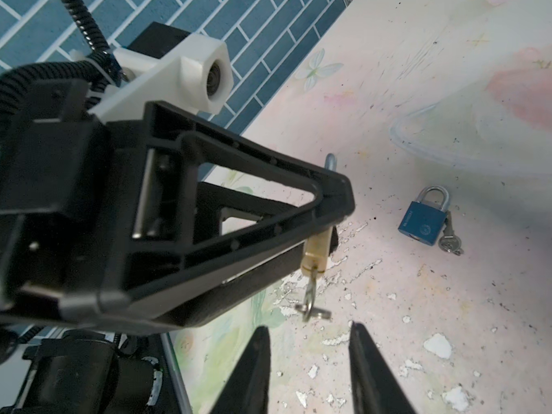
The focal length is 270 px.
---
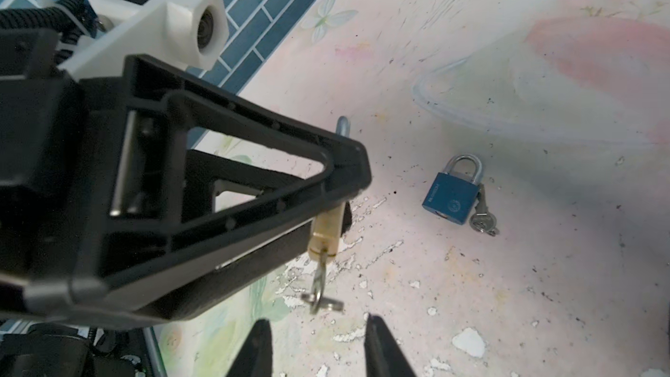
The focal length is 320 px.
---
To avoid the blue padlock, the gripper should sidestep left.
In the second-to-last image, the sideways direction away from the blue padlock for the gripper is left.
